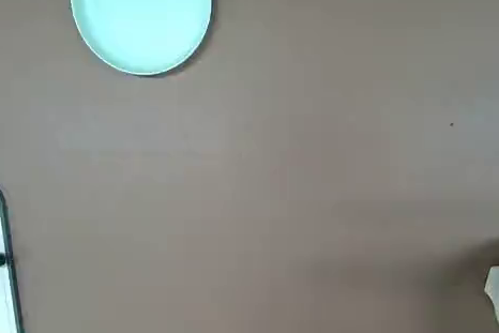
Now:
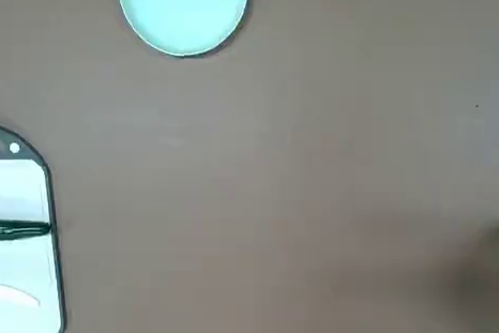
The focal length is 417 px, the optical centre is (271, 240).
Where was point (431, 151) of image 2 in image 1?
[406, 170]
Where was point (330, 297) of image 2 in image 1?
[306, 323]
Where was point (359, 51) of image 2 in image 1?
[329, 68]
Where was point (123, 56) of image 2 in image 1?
[80, 75]
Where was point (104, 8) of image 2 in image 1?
[58, 24]
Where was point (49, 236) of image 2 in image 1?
[5, 267]
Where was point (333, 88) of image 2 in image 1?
[303, 106]
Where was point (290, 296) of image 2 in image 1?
[265, 323]
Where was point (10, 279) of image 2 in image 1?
out of view
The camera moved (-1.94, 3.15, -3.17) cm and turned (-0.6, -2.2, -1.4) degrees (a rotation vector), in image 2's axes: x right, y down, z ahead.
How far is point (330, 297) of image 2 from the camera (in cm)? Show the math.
In image 1: (306, 323)
Lens distortion: small
Without the rotation = (306, 323) rotated by (0.6, 2.2, 1.4) degrees = (320, 320)
Shift in y = 320 - 297 = 23 px
Pixels from centre = 320 - 240 = 80 px
Depth = (focal length × move down - pixels from centre × move ahead) / shift = (417 × 3.15 - 80 × (-3.17)) / 23 = (1313.55 - (-253.6)) / 23 = 1567.15 / 23 = 68.1 cm
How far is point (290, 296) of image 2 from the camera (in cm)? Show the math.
In image 1: (265, 323)
Lens distortion: small
Without the rotation = (265, 323) rotated by (0.6, 2.2, 1.4) degrees = (279, 319)
Shift in y = 319 - 296 = 23 px
Pixels from centre = 319 - 240 = 79 px
Depth = (focal length × move down - pixels from centre × move ahead) / shift = (417 × 3.15 - 79 × (-3.17)) / 23 = (1313.55 - (-250.43)) / 23 = 1563.98 / 23 = 68.0 cm
